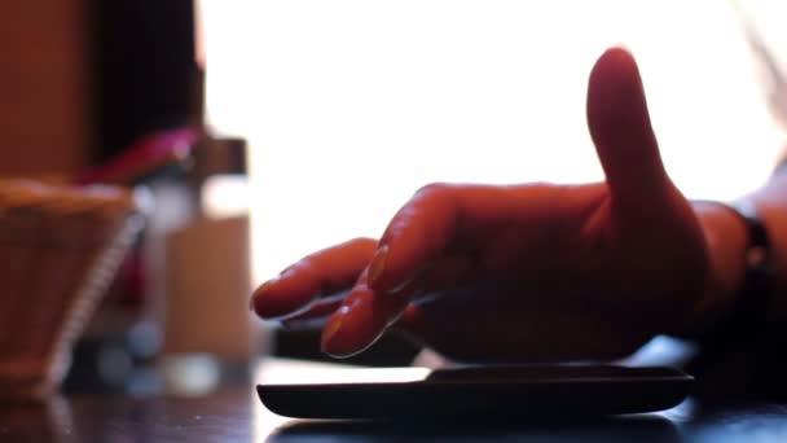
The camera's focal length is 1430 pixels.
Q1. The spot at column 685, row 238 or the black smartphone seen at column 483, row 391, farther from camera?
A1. It would be the spot at column 685, row 238.

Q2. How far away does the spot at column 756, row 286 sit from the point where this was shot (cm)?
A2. It's roughly 61.7 centimetres from the lens.

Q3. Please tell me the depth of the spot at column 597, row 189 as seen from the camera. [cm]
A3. That's 53.2 centimetres.

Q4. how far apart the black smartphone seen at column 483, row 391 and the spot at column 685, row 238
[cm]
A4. About 11.4 centimetres apart.

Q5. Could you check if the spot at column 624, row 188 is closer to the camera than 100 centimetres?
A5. Yes.

